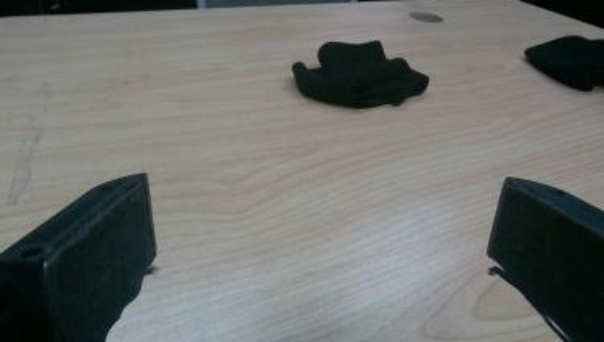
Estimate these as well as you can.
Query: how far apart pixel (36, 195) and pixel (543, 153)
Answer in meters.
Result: 0.340
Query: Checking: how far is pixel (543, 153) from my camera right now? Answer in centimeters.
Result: 26.4
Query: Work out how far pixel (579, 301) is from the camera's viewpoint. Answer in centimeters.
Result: 6.8
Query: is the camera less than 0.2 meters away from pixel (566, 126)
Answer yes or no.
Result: no
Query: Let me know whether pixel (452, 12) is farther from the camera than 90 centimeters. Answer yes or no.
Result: no
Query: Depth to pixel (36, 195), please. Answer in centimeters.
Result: 19.2
